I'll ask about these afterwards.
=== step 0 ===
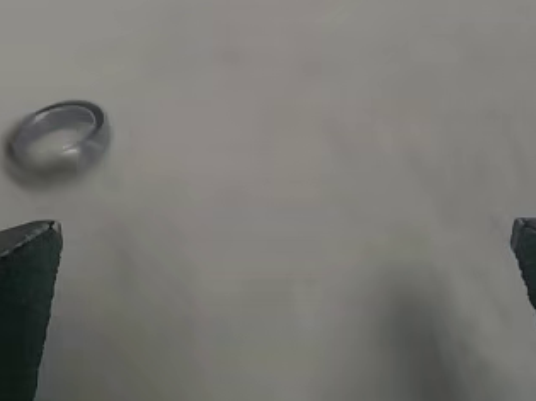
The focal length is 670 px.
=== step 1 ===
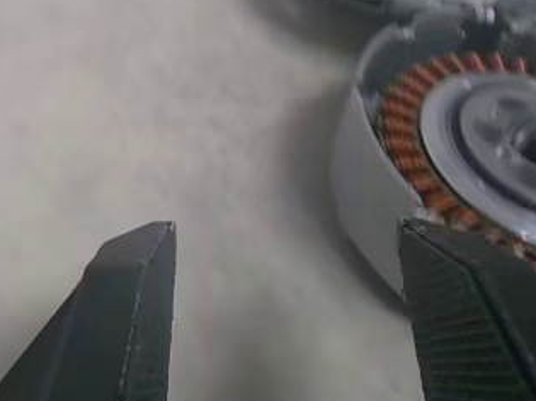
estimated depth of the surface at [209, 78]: 15.3 cm
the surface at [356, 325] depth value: 11.3 cm
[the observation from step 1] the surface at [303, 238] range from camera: 12.6 cm
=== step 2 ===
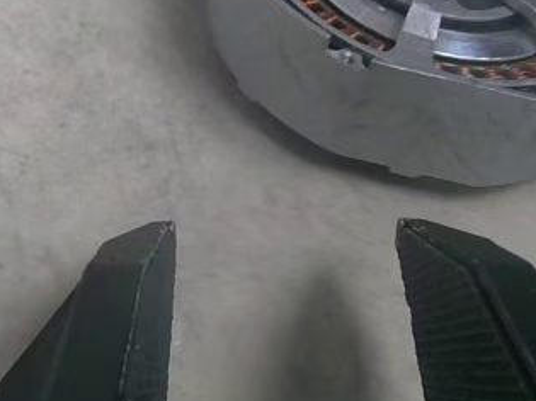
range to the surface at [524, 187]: 11.1 cm
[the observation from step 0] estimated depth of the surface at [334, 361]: 11.0 cm
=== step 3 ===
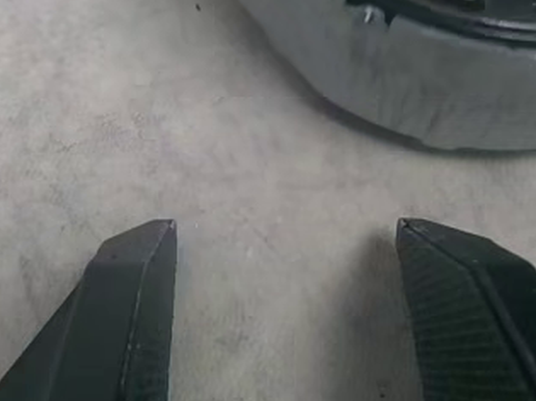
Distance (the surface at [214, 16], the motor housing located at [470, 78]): 4.9 cm
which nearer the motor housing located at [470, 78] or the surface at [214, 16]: The motor housing located at [470, 78]
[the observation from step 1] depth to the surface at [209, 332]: 10.7 cm
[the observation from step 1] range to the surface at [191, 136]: 13.9 cm
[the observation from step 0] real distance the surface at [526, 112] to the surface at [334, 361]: 7.5 cm
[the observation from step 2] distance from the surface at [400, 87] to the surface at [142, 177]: 4.0 cm
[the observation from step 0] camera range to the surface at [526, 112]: 15.0 cm
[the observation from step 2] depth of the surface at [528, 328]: 7.1 cm
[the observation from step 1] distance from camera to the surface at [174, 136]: 13.8 cm
